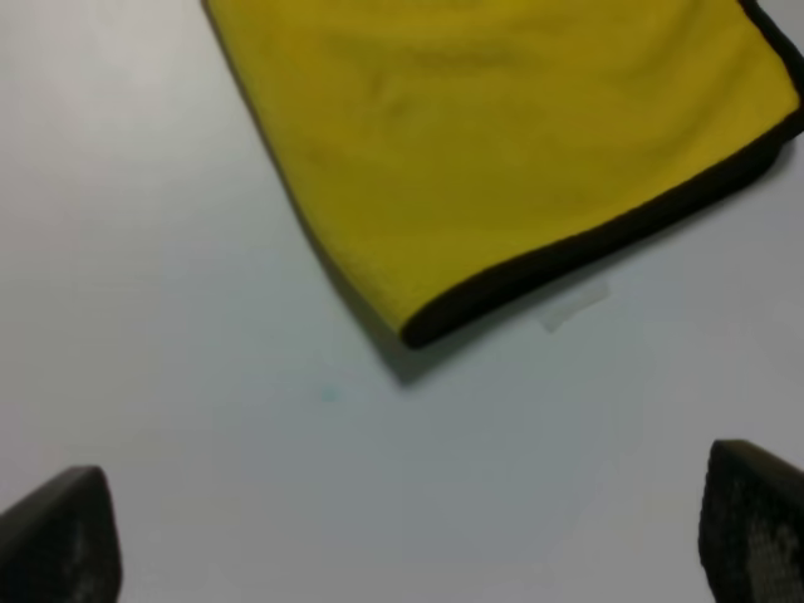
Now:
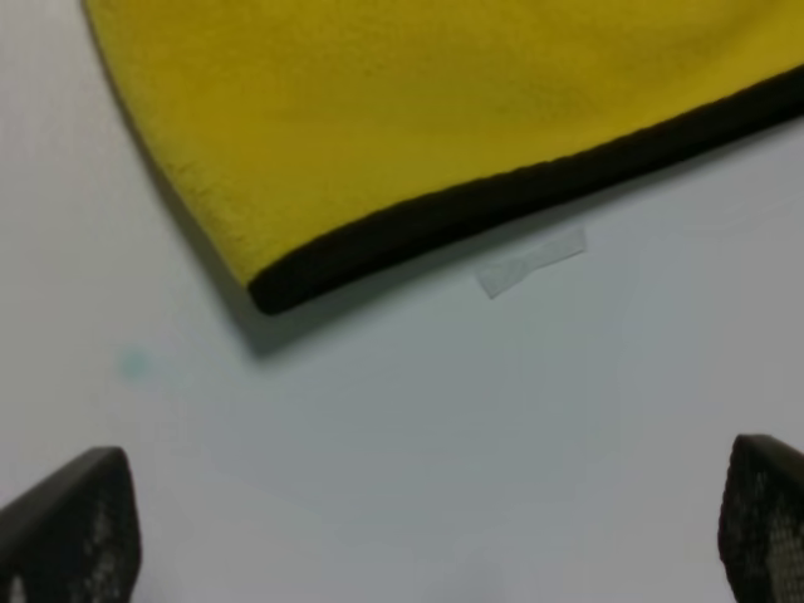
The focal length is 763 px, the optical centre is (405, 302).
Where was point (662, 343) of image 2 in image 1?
[678, 357]
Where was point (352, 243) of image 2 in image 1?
[460, 296]
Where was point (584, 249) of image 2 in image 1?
[609, 296]
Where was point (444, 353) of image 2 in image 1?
[524, 374]
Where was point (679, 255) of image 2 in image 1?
[677, 294]
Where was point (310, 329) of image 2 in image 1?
[435, 364]
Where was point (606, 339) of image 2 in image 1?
[636, 357]
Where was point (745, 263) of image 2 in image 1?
[728, 295]
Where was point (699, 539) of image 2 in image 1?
hidden
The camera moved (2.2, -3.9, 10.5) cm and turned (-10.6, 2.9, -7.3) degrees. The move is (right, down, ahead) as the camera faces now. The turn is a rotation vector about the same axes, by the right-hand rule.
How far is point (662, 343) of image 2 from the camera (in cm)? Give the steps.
Same point in image 1: (678, 357)
Lens distortion: small
Corrected for the turn = (678, 357) rotated by (10.6, -2.9, 7.3) degrees = (635, 247)
Parallax in y = 247 - 343 = -96 px
Pixels from centre = 247 - 302 = -55 px
Depth = (focal length * move down - pixels from centre * move ahead) / parallax = (763 * (-3.9) - (-55) * 10.5) / (-96) = (-2975.7 - (-577.5)) / (-96) = -2398.2 / (-96) = 25.0 cm
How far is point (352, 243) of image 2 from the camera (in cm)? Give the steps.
Same point in image 1: (460, 296)
Lens distortion: small
Corrected for the turn = (460, 296) rotated by (10.6, -2.9, 7.3) degrees = (431, 158)
Parallax in y = 158 - 243 = -85 px
Pixels from centre = 158 - 302 = -144 px
Depth = (focal length * move down - pixels from centre * move ahead) / parallax = (763 * (-3.9) - (-144) * 10.5) / (-85) = (-2975.7 - (-1512)) / (-85) = -1463.7 / (-85) = 17.2 cm
